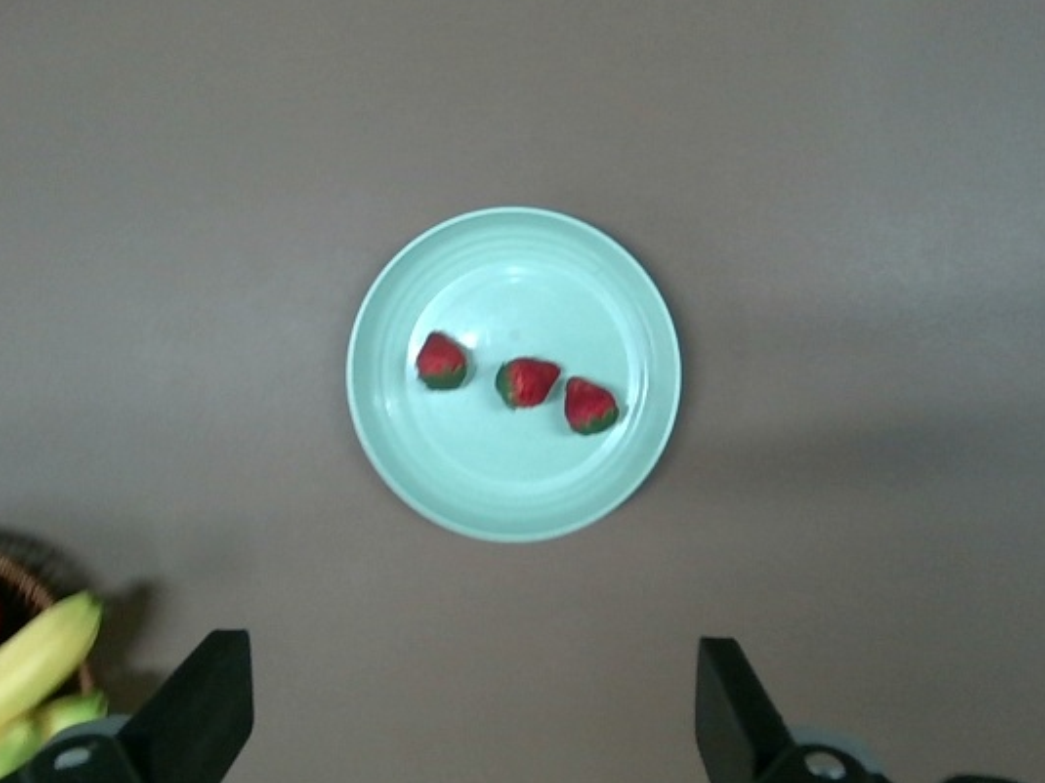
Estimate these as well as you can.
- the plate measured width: 0.199 meters
